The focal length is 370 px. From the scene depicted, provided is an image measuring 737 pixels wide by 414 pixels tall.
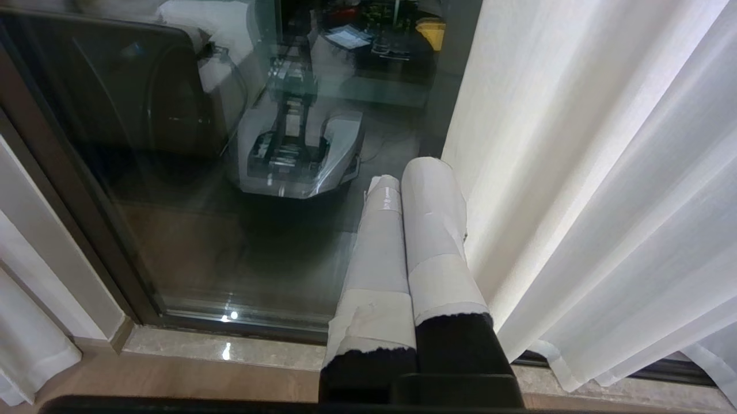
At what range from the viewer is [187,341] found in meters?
1.170

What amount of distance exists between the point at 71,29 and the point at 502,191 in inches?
28.42

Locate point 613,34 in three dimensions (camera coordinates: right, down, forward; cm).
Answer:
(25.2, -18.4, 37.6)

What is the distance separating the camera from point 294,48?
582 mm

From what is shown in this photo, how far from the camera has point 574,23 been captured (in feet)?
1.273

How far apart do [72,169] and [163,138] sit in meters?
0.220

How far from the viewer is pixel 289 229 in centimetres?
88.2

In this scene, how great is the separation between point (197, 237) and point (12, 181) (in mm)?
366

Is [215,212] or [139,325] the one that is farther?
[139,325]

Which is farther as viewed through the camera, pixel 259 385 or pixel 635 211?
pixel 259 385

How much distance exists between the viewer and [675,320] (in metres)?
0.855

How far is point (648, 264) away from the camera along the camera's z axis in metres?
0.854

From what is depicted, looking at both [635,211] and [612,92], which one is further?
[635,211]

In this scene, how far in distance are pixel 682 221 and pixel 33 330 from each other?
153.8 cm

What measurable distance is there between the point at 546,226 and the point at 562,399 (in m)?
1.007

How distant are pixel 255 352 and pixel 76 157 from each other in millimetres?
742

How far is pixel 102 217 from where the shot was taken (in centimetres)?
85.5

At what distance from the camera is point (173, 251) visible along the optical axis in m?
0.969

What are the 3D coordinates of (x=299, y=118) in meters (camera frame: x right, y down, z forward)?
(-0.131, -0.170, 0.669)

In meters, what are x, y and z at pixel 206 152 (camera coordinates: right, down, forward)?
(-0.329, -0.119, 0.733)

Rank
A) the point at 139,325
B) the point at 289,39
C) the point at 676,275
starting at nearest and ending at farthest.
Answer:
the point at 289,39 < the point at 676,275 < the point at 139,325

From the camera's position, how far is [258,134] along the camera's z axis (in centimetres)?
69.8

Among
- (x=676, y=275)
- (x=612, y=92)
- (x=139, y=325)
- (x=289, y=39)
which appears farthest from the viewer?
(x=139, y=325)
